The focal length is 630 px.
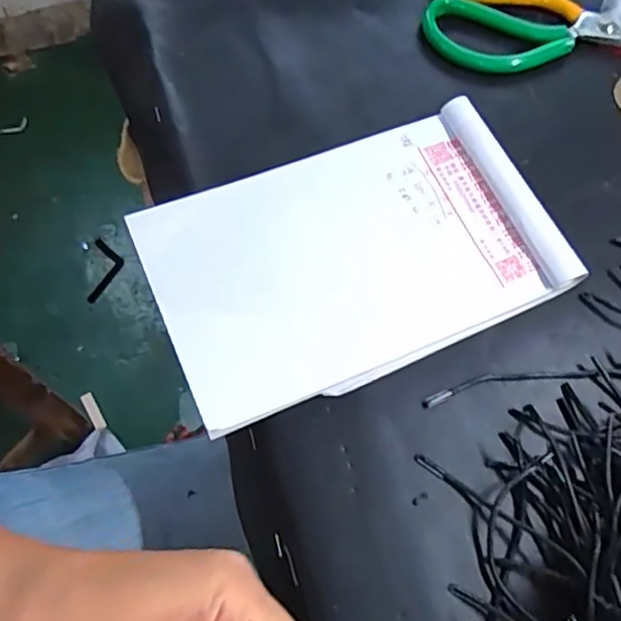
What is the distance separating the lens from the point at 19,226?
115.2cm

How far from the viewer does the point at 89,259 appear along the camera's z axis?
44.71 inches

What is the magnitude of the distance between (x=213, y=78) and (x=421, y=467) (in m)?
0.291

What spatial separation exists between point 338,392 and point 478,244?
0.117 metres

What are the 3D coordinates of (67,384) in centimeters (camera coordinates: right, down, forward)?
(-40.4, 12.3, 103.9)

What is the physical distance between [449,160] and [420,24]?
0.374 ft

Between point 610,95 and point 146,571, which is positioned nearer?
point 146,571

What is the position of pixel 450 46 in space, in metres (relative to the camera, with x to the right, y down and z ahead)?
(0.093, -0.175, 0.416)

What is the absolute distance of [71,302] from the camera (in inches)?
43.08

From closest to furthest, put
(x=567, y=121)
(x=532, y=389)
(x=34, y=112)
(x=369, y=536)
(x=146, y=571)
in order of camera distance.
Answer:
(x=146, y=571)
(x=369, y=536)
(x=532, y=389)
(x=567, y=121)
(x=34, y=112)

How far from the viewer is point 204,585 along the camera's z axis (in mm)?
207

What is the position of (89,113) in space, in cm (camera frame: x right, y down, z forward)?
(-43.3, -38.5, 122.6)

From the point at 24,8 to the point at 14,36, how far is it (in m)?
0.062

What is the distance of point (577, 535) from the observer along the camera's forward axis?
297mm

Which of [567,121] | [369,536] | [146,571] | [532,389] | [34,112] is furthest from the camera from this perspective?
[34,112]

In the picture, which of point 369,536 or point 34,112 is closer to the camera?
point 369,536

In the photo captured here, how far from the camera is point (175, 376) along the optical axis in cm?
104.6

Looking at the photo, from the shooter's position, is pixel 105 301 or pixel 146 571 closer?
pixel 146 571

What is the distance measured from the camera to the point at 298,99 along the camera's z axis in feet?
1.404

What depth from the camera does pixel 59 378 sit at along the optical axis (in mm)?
1041

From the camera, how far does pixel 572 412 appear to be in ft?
1.071

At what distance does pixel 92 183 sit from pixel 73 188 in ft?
0.122

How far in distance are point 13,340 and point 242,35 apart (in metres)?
0.804
